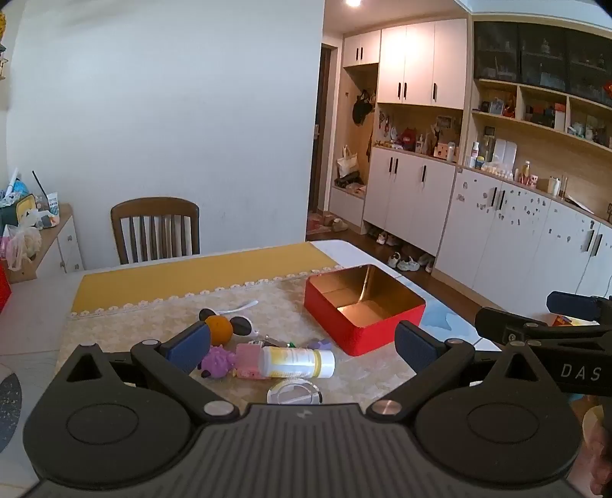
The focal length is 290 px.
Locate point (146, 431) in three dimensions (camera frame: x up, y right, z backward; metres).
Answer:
(-0.038, -0.034, -0.046)

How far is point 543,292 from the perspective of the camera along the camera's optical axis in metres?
1.428

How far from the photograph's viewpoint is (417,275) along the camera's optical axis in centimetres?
229.2

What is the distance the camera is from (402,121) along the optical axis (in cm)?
261.2

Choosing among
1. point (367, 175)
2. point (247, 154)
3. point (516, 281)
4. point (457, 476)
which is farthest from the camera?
point (367, 175)

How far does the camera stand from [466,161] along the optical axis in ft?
6.225

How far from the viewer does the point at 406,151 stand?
7.812ft

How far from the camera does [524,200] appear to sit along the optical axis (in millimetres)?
1484

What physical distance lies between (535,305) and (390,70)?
2355 millimetres

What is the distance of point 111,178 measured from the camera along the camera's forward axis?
3.421 feet

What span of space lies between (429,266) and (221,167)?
189.7 centimetres

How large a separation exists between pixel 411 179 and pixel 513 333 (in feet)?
8.122

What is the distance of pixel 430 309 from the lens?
0.600 metres

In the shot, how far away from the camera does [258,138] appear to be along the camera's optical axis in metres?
1.342

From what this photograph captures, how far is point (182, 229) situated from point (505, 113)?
229.4cm

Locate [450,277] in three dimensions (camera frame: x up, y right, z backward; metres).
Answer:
(-0.184, 1.210, -2.137)

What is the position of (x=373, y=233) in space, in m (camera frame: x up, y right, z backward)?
(0.229, 0.754, -3.011)

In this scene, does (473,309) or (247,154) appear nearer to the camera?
(247,154)

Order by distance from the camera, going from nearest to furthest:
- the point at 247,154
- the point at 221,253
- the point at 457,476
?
the point at 457,476
the point at 221,253
the point at 247,154

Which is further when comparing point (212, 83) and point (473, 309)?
point (473, 309)

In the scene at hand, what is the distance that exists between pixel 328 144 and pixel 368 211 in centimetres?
95.3

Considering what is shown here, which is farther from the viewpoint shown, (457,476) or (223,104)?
(223,104)

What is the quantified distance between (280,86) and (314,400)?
1.405m
